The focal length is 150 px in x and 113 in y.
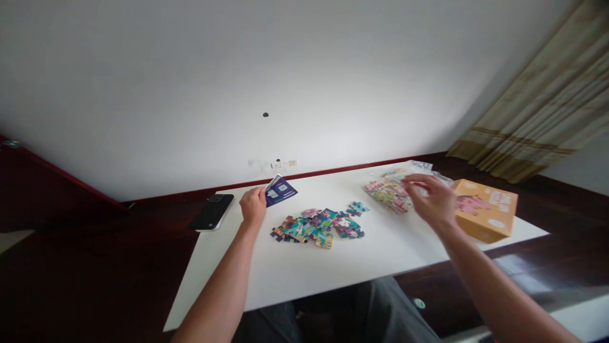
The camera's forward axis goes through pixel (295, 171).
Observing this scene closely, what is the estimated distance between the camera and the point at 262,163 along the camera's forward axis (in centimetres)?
148.3

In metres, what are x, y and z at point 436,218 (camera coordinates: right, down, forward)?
(0.262, 0.117, 0.274)

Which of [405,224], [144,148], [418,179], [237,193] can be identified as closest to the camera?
[418,179]

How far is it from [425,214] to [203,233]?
57.9cm

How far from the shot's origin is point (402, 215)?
1.459 feet

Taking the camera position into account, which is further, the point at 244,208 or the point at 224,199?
the point at 224,199

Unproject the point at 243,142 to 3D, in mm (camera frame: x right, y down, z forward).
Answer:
(-508, -357, 1415)

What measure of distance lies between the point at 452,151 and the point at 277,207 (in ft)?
7.862

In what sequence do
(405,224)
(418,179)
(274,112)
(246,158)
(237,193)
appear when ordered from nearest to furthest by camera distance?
1. (418,179)
2. (405,224)
3. (237,193)
4. (274,112)
5. (246,158)

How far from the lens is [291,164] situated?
1532 millimetres

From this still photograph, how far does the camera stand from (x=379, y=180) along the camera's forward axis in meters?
0.553

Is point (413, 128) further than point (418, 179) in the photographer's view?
Yes

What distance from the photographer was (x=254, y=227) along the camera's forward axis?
40.3 cm

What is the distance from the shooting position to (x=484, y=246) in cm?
36.4

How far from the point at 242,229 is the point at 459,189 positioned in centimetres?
66.2

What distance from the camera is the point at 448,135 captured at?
5.474 ft

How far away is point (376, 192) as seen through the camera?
0.516 meters

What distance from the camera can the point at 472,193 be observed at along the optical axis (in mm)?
438

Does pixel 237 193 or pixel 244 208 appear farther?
pixel 237 193

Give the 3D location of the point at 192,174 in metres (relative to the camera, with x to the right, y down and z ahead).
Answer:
(-1.262, 0.058, 1.784)

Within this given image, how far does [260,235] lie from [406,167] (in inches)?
23.47

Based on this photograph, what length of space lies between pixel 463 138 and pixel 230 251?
257.7 cm

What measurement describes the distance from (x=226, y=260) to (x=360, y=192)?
47.8cm
